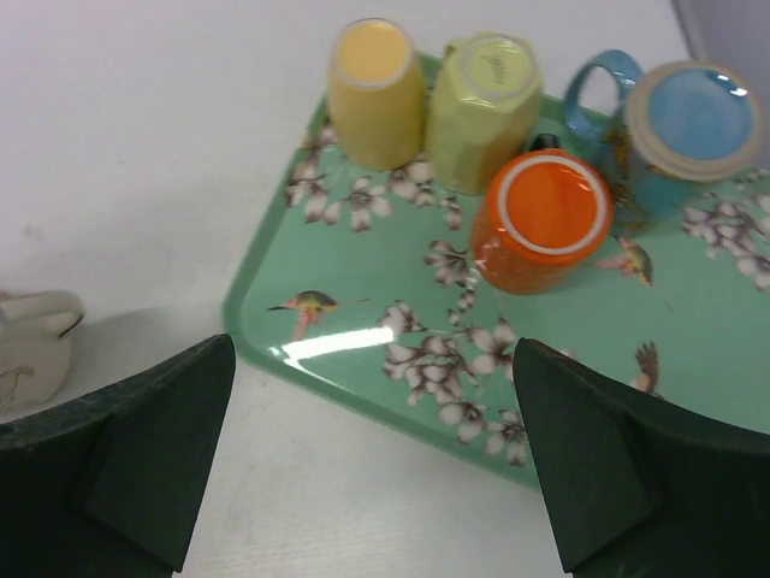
> In this photo, which edge of the mug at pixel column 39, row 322 faces toward the orange cup: left or right?
right
> Reading this photo right to left, which comes first, the orange cup or the mug?
the orange cup
